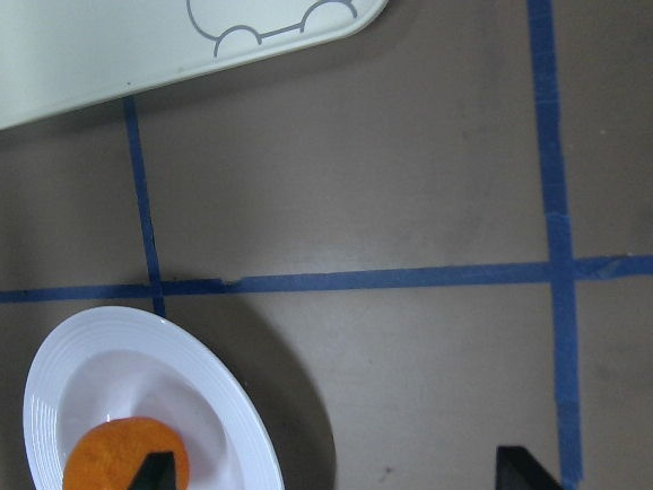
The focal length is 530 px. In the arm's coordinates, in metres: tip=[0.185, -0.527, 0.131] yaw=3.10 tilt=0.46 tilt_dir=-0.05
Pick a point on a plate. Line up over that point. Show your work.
Plate: at (114, 361)
Going straight down, the gripper lands at: (429, 352)
Offset right in the picture: about -0.204 m
Offset up in the picture: about -0.022 m
Picture right, in the arm's axes = (cos(yaw), sin(yaw)) = (cos(3.10), sin(3.10)) = (-0.999, 0.042)
Picture up, in the arm's axes = (-sin(yaw), cos(yaw)) = (-0.042, -0.999)
Move = offset right * picture right + offset up * picture up = -0.204 * (-0.999, 0.042) + (-0.022) * (-0.042, -0.999) = (0.205, 0.013) m
New position = tip + move = (0.185, -0.527) + (0.205, 0.013) = (0.390, -0.514) m
Distance to move = sqrt(0.205^2 + 0.013^2) = 0.205 m
Lined up to begin with (within 0.02 m)? 0.205 >= 0.02, so no
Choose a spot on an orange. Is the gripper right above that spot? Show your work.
Orange: at (106, 457)
Going straight down, the gripper lands at: (429, 352)
Offset right in the picture: about -0.177 m
Offset up in the picture: about -0.067 m
Picture right, in the arm's axes = (cos(yaw), sin(yaw)) = (cos(3.10), sin(3.10)) = (-0.999, 0.042)
Picture up, in the arm's axes = (-sin(yaw), cos(yaw)) = (-0.042, -0.999)
Move = offset right * picture right + offset up * picture up = -0.177 * (-0.999, 0.042) + (-0.067) * (-0.042, -0.999) = (0.180, 0.059) m
New position = tip + move = (0.185, -0.527) + (0.180, 0.059) = (0.365, -0.468) m
Distance to move = sqrt(0.180^2 + 0.059^2) = 0.189 m
Lined up (within 0.02 m)? 0.189 >= 0.02, so no
